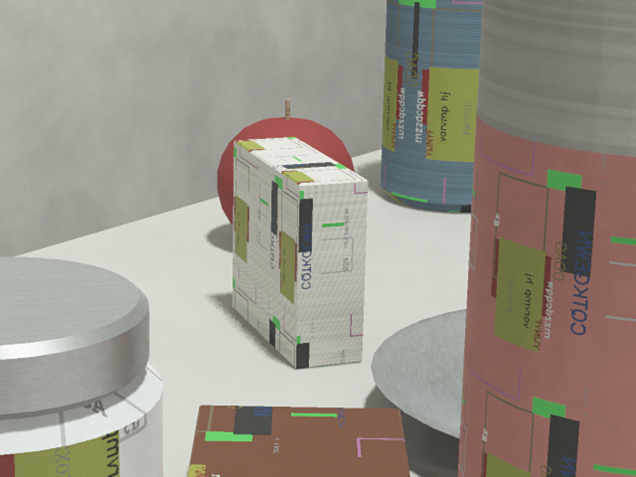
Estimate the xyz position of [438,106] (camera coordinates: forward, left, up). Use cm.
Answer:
(88.6, -6.8, 7.4)

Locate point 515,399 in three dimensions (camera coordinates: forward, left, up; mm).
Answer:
(372, -46, -38)

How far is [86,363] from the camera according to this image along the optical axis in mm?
305

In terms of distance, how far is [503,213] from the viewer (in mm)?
366

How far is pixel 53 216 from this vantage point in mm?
1096

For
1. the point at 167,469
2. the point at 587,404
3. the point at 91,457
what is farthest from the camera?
the point at 167,469

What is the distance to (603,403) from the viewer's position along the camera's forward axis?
357mm

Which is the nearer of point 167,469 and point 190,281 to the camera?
point 167,469

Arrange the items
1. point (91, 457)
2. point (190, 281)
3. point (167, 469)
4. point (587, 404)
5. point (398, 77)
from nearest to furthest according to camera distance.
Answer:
point (91, 457)
point (587, 404)
point (167, 469)
point (190, 281)
point (398, 77)

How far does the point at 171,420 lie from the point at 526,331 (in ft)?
0.846

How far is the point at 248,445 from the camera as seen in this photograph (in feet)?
1.687

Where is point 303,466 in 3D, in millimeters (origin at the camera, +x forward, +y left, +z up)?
(499, 5, -72)

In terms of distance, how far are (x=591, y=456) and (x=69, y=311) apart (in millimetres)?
126

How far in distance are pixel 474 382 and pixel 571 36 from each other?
0.304 feet

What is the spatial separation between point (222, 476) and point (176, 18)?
71.8 cm

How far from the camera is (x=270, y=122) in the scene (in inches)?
31.98

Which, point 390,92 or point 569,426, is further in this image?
point 390,92

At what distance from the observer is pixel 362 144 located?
1.398 m

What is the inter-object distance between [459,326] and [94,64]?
0.519 meters

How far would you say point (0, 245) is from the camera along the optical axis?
3.477 feet

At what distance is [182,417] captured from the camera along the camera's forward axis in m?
0.600

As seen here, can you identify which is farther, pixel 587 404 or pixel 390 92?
pixel 390 92

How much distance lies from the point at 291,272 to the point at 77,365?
347mm
